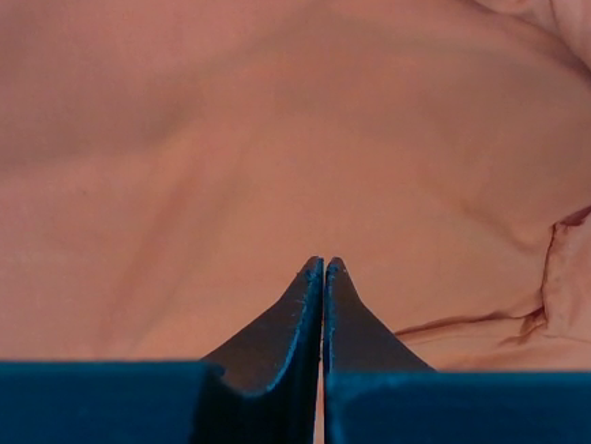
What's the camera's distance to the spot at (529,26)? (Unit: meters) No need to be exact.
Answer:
0.23 m.
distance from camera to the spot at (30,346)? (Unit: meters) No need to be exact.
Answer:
0.24 m.
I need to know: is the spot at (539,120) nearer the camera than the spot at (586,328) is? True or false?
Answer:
True.
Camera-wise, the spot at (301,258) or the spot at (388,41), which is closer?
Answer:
The spot at (388,41).
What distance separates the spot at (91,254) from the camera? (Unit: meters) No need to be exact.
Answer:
0.22 m.
